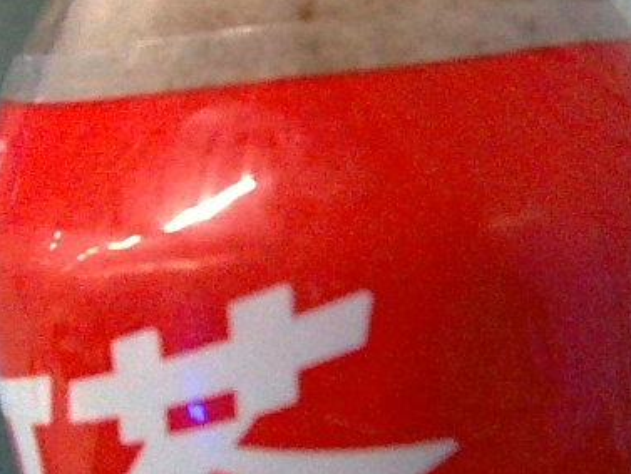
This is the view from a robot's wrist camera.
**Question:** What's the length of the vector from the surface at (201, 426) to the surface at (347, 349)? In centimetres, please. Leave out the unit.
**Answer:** 1.4

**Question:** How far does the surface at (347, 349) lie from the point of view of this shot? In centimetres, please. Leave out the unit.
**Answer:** 5.7

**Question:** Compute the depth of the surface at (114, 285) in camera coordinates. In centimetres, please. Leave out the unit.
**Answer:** 5.6

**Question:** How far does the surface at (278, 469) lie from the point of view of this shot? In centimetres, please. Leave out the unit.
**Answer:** 5.9

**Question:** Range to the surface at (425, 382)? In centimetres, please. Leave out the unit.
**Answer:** 5.8

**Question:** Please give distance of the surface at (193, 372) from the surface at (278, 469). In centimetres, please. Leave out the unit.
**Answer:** 1.1

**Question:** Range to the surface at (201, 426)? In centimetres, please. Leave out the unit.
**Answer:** 5.8

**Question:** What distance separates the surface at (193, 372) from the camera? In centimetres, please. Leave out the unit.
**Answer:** 5.7

